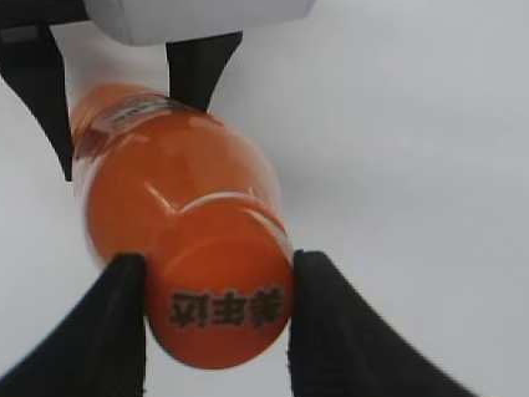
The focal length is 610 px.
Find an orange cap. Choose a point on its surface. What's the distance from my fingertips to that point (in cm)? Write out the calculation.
Where the fingertips would meet: pixel (221, 302), depth ≈ 12.1 cm
Orange cap: pixel (219, 280), depth ≈ 11.1 cm
Ahead = object depth - fingertip depth = 11.1 - 12.1 = -1.0 cm
Right of the fingertips ≈ 0.0 cm
Down from the fingertips ≈ -0.6 cm
Straight-line distance = √(ahead² + right² + down²) = √((-1.0)² + 0.0² + (-0.6)²) = 1.2 cm
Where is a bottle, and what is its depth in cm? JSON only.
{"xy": [176, 191], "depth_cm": 14.4}
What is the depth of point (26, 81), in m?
0.24
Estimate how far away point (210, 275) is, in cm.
11.1
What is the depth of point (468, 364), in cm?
43.8
